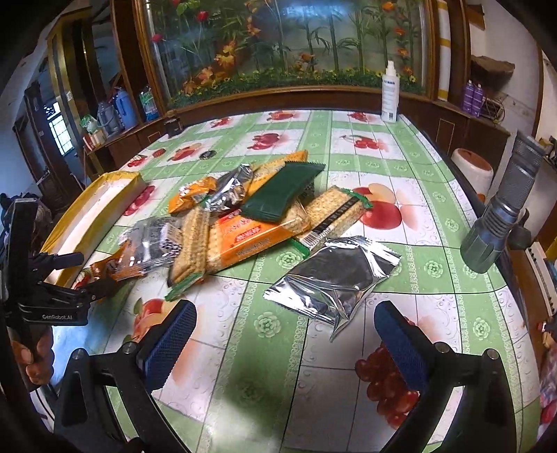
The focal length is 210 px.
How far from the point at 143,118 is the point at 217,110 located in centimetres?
68.0

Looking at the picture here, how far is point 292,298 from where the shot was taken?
16.5 centimetres

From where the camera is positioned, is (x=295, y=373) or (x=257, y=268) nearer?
(x=295, y=373)

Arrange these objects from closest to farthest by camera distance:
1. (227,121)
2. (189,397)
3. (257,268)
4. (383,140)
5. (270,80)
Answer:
1. (189,397)
2. (257,268)
3. (383,140)
4. (227,121)
5. (270,80)

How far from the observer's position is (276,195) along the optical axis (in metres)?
0.199

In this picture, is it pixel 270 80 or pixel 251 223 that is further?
pixel 270 80

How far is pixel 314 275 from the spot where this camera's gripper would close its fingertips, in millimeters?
43

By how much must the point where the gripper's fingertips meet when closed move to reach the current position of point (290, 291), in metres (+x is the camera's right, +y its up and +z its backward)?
(0.004, -0.004, -0.037)

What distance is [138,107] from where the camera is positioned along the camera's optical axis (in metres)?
1.125

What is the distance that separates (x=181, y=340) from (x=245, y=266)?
125 millimetres

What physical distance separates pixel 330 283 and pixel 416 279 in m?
0.092

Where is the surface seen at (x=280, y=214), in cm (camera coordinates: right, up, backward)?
(-0.4, 2.2, -18.4)

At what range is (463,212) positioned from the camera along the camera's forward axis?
21.8cm

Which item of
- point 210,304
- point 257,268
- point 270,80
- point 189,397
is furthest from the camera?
point 270,80

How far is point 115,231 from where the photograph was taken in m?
0.285

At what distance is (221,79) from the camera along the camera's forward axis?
1.035 m

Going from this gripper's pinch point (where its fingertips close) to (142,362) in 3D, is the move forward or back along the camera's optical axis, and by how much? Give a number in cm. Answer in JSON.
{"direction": "back", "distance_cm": 7.4}

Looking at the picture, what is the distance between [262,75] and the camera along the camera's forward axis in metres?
1.027

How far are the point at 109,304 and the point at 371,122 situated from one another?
0.637 metres

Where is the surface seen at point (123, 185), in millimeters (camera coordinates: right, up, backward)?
(-370, 125, -382)

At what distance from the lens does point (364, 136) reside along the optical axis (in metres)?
0.391

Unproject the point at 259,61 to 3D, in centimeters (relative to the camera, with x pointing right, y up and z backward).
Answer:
(-14.9, 108.1, -95.5)

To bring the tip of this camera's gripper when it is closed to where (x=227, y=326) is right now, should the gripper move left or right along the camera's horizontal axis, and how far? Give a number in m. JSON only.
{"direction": "left", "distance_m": 0.050}

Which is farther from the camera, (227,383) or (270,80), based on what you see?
(270,80)

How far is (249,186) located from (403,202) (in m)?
0.199

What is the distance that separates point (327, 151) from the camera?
352 mm
